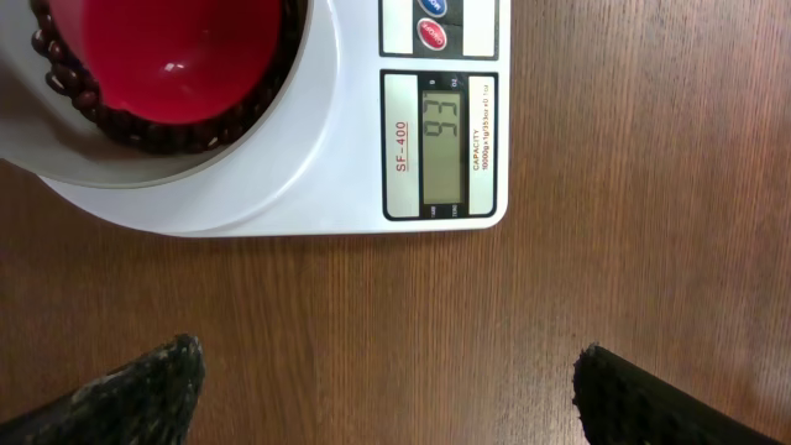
**Give me the longest visible dimension of the display at pixel <443, 186>. A rough figure will do.**
52 mm

**Where along the depth axis is the display at pixel <443, 186>, counting from the camera? A rough figure will do.**
192 mm

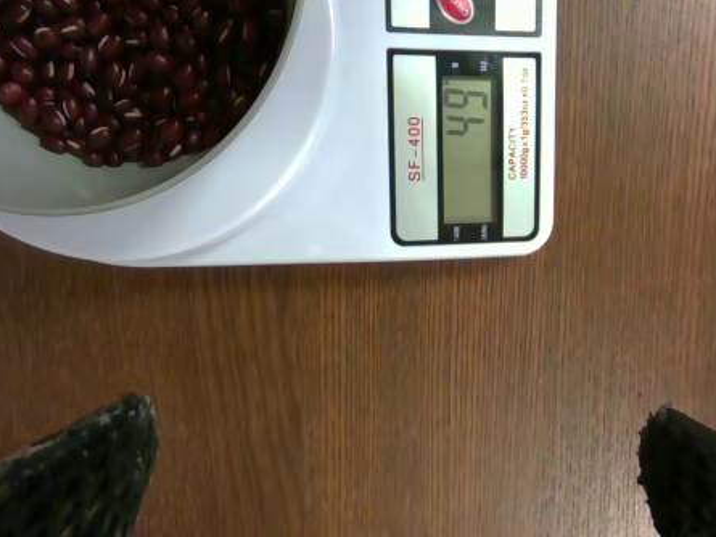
**Where along the depth axis is the scale at pixel <383, 166>, counting from the camera? A rough figure will do.**
185 mm

